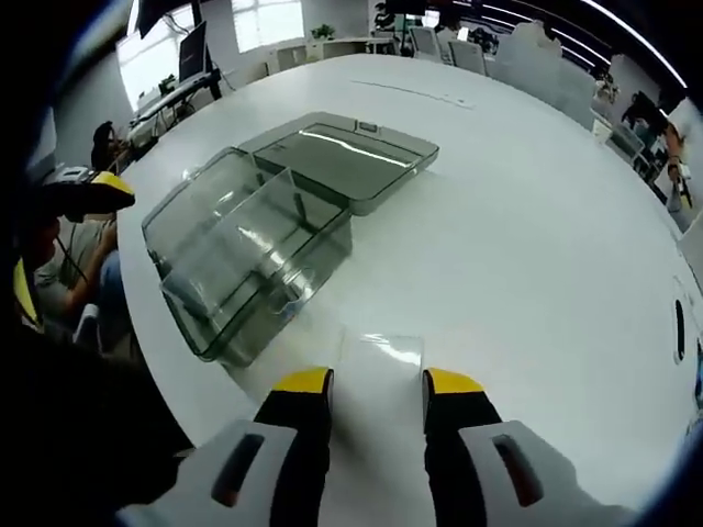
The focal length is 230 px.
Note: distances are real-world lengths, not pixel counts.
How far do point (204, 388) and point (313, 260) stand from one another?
11.7 cm

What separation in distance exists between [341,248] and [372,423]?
10.6 centimetres

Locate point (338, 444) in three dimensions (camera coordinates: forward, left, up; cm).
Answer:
(10.1, 1.6, -9.7)

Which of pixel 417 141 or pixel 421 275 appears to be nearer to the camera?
pixel 421 275

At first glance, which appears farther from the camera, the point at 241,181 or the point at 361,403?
the point at 241,181

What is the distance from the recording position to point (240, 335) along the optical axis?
9.9 centimetres

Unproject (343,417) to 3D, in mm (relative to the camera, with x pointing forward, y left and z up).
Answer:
(109, 14, -83)

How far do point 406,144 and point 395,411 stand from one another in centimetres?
21.7

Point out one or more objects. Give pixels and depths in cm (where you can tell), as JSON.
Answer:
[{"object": "transparent divider", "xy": [379, 368]}, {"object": "white bench", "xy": [527, 253], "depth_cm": 16.3}, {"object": "clear plastic compartment box", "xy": [246, 258]}]

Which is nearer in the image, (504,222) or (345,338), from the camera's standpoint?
(345,338)

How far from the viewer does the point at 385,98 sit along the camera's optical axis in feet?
1.12

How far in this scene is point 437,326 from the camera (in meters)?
0.14

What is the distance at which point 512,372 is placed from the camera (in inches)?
4.59

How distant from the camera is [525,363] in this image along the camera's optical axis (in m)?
0.12

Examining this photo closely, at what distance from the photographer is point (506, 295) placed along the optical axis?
0.474ft

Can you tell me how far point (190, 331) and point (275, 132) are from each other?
0.712 ft

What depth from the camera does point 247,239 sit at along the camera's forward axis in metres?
0.14

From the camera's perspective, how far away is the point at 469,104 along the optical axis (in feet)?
1.16
